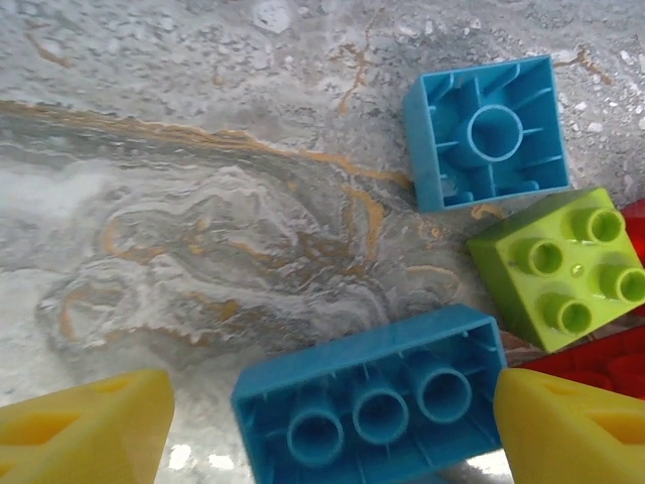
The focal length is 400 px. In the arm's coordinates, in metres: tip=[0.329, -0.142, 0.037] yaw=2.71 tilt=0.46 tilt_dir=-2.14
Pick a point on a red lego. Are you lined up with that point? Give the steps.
Red lego: at (610, 363)
Where the gripper would land: (331, 383)
Gap right in the image ≈ 0.075 m
Gap up in the image ≈ 0.002 m
Image right, in the arm's axes = (cos(yaw), sin(yaw)) = (cos(2.71), sin(2.71)) = (-0.908, 0.418)
Image up, in the arm's axes = (-sin(yaw), cos(yaw)) = (-0.418, -0.908)
Move = gap right · image right + gap up · image up = 0.075 · (-0.908, 0.418) + 0.002 · (-0.418, -0.908) = (-0.069, 0.030) m
Target = tip + move = (0.329, -0.142) + (-0.069, 0.030) = (0.260, -0.112) m
Distance to move = √((-0.069)² + 0.030²) = 0.075 m
Lined up (within 0.02 m)? 0.075 ≥ 0.02, so no
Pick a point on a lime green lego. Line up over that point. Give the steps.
Lime green lego: at (560, 267)
Where the gripper would land: (331, 383)
Gap right in the image ≈ 0.055 m
Gap up in the image ≈ 0.029 m
Image right, in the arm's axes = (cos(yaw), sin(yaw)) = (cos(2.71), sin(2.71)) = (-0.908, 0.418)
Image up, in the arm's axes = (-sin(yaw), cos(yaw)) = (-0.418, -0.908)
Move = gap right · image right + gap up · image up = 0.055 · (-0.908, 0.418) + 0.029 · (-0.418, -0.908) = (-0.062, -0.003) m
Target = tip + move = (0.329, -0.142) + (-0.062, -0.003) = (0.267, -0.145) m
Distance to move = √((-0.062)² + (-0.003)²) = 0.062 m
Lined up before the move (within 0.02 m)? 0.062 ≥ 0.02, so no
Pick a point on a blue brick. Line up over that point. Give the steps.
Blue brick: at (482, 125)
Where the gripper would land: (331, 383)
Gap right in the image ≈ 0.039 m
Gap up in the image ≈ 0.064 m
Image right, in the arm's axes = (cos(yaw), sin(yaw)) = (cos(2.71), sin(2.71)) = (-0.908, 0.418)
Image up, in the arm's axes = (-sin(yaw), cos(yaw)) = (-0.418, -0.908)
Move = gap right · image right + gap up · image up = 0.039 · (-0.908, 0.418) + 0.064 · (-0.418, -0.908) = (-0.062, -0.042) m
Target = tip + move = (0.329, -0.142) + (-0.062, -0.042) = (0.267, -0.184) m
Distance to move = √((-0.062)² + (-0.042)²) = 0.075 m
Lined up before the move (within 0.02 m)? 0.075 ≥ 0.02, so no
